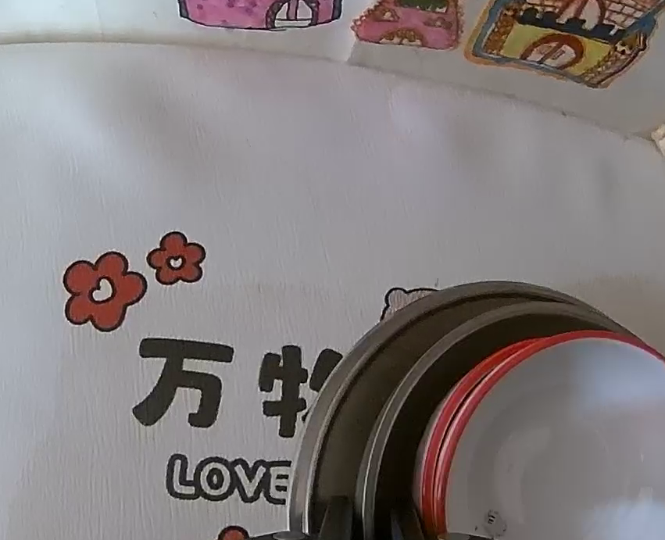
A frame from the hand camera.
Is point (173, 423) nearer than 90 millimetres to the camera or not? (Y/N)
N
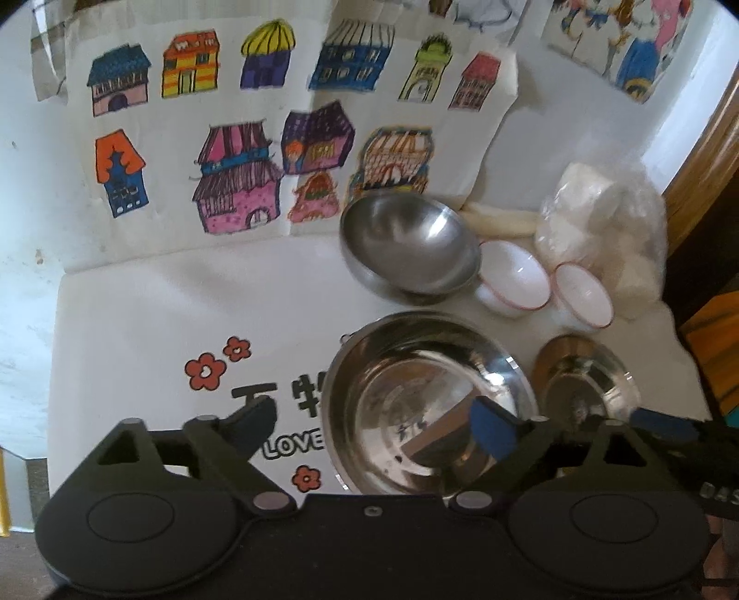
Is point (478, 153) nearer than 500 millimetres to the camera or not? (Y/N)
Y
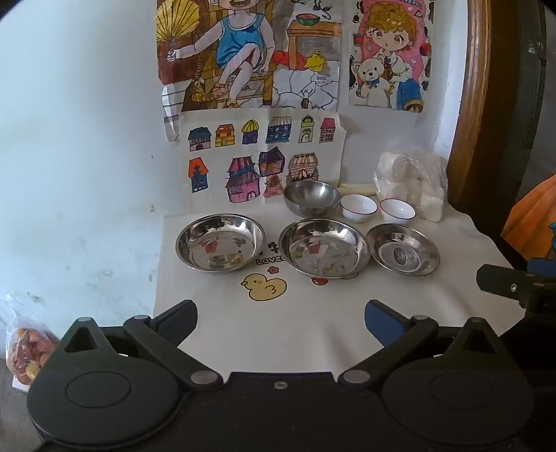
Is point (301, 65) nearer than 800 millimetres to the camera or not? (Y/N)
Y
